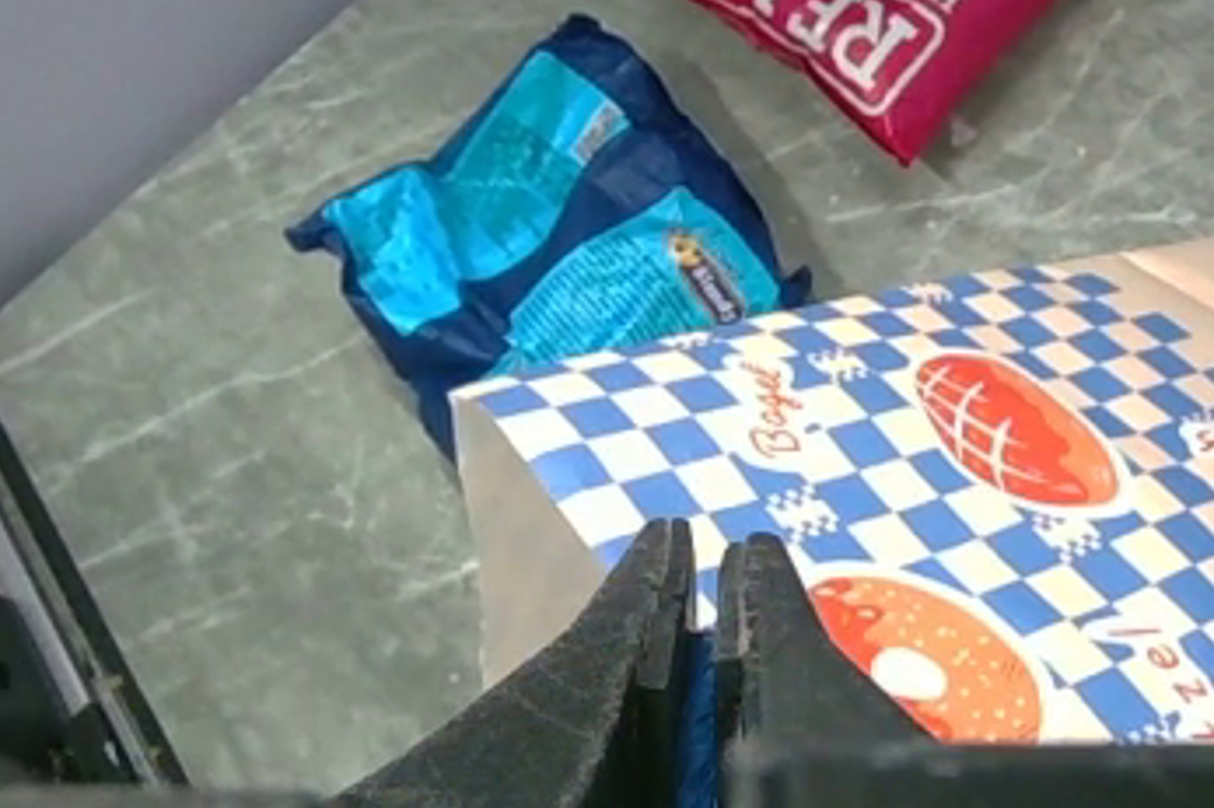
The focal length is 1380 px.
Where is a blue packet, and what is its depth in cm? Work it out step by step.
Position in the image: (579, 222)
Edges: (397, 370), (708, 143)
Apparent span = √((708 − 397)² + (370 − 143)²) = 385 px
True span ≈ 16.5 cm
Distance = focal length × true span / apparent span = 1380 × 16.5 / 385 = 59.1 cm
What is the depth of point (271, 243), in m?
0.693
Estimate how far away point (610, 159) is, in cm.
58.5
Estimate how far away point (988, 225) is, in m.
0.578
